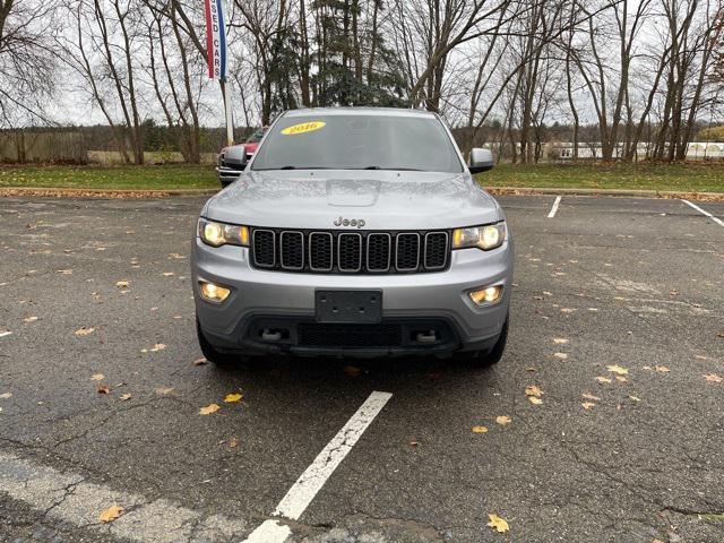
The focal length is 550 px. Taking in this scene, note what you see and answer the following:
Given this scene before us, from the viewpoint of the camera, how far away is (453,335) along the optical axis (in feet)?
9.62

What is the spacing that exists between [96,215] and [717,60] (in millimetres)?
31564

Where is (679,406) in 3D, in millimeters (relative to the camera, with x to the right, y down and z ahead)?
(1884, 803, 3252)

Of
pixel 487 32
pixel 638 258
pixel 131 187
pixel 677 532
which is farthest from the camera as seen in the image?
pixel 487 32

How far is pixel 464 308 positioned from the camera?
9.49ft

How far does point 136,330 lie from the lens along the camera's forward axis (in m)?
4.45

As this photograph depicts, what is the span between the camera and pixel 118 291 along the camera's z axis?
5578 mm

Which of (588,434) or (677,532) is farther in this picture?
(588,434)

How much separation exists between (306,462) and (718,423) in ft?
7.55

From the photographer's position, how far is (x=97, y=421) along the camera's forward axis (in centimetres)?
304

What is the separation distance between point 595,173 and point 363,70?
32.8 ft

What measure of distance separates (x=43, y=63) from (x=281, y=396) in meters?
25.3

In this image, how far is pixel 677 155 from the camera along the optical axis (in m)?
32.9

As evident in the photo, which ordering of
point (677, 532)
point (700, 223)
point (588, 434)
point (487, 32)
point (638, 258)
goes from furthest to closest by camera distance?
point (487, 32) > point (700, 223) > point (638, 258) > point (588, 434) > point (677, 532)

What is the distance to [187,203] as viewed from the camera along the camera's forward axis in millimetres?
12977

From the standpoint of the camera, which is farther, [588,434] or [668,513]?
[588,434]

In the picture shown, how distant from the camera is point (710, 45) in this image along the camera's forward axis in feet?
95.3

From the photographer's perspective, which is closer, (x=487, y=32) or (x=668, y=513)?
(x=668, y=513)

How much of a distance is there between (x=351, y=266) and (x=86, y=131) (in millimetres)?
32418

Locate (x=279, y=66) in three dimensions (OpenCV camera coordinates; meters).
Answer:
(-3.37, -8.44, 22.52)

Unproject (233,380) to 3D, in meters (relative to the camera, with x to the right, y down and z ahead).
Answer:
(-0.84, 0.71, 3.56)

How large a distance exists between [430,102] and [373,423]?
2341 centimetres

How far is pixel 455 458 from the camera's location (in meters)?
2.72
